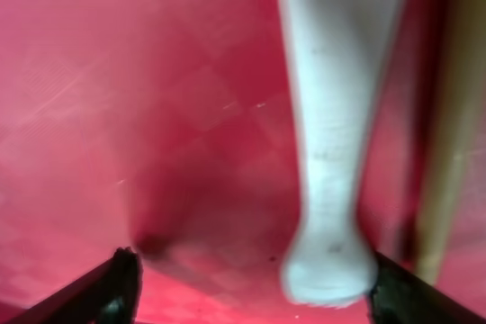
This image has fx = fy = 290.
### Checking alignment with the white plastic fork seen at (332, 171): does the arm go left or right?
right

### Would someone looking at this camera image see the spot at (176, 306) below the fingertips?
yes

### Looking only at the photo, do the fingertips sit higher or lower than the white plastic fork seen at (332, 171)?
lower

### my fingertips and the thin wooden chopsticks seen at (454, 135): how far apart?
68 mm

